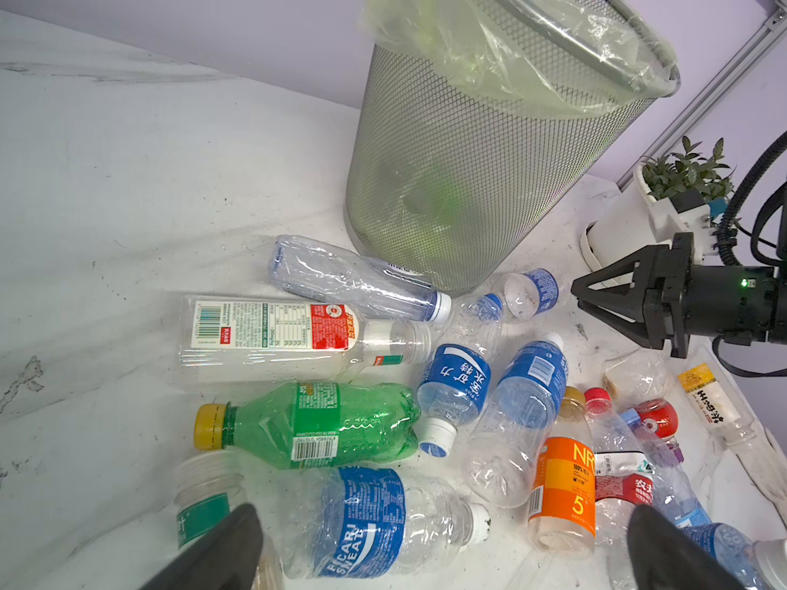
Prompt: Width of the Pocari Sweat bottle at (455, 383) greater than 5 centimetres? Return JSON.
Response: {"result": true}

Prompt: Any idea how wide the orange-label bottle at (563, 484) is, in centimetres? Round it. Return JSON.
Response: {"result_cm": 5}

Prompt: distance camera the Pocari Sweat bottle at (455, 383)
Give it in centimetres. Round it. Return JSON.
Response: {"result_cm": 33}

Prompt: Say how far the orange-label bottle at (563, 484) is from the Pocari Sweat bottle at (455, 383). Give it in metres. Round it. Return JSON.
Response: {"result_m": 0.12}

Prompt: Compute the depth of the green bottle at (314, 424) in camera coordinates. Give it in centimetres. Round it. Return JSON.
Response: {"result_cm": 26}

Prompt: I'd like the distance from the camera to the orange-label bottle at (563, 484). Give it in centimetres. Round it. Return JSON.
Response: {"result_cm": 31}

